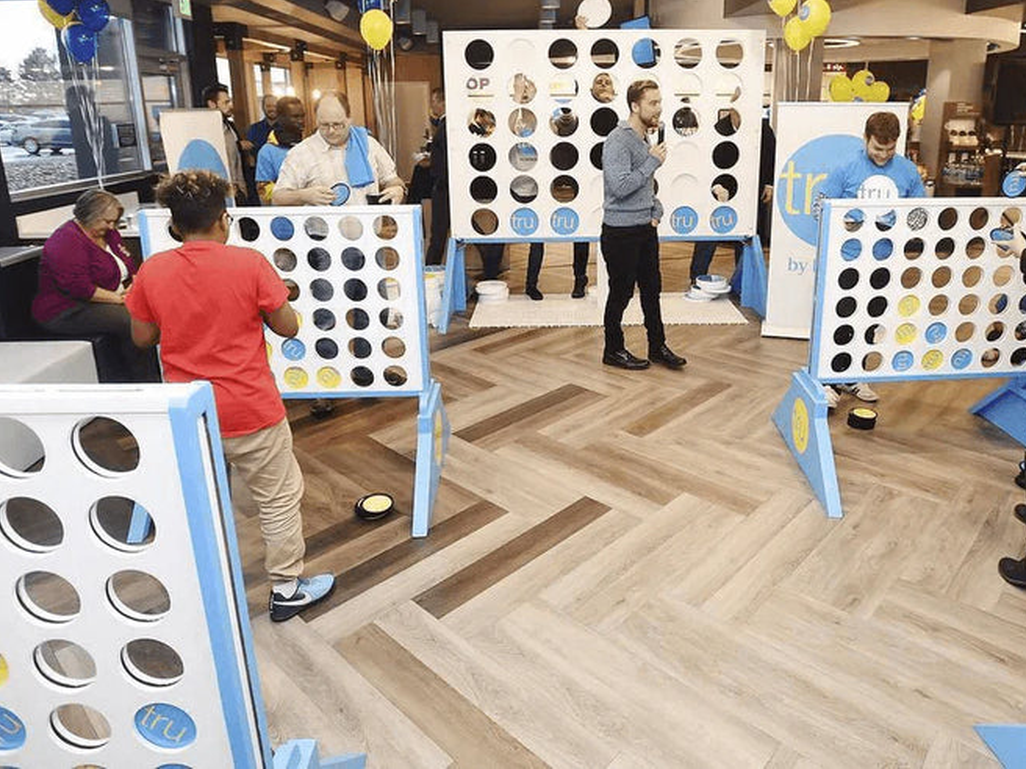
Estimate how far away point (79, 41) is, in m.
5.895
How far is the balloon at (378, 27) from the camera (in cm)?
530.1
